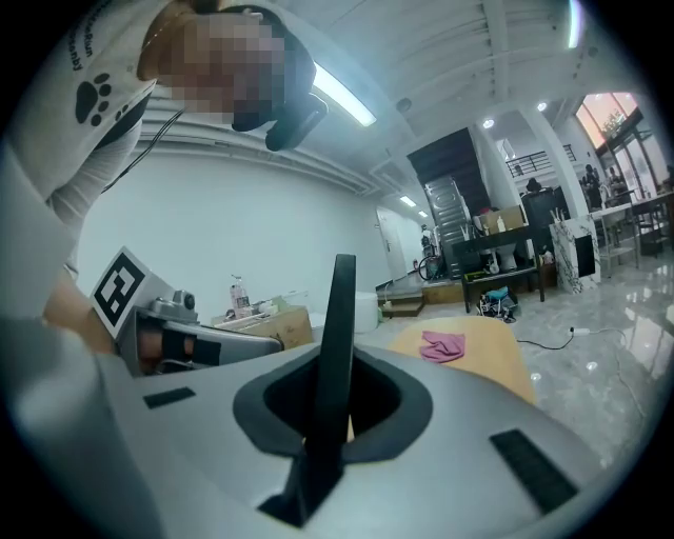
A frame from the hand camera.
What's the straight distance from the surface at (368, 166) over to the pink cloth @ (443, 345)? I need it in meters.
3.42 meters
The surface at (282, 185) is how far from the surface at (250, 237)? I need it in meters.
0.96 meters
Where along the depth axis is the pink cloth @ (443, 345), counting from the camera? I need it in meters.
0.46 meters
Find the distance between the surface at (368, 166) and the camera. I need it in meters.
2.90 meters
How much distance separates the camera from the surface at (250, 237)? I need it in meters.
1.62 meters
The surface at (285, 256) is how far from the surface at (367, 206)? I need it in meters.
2.61 meters
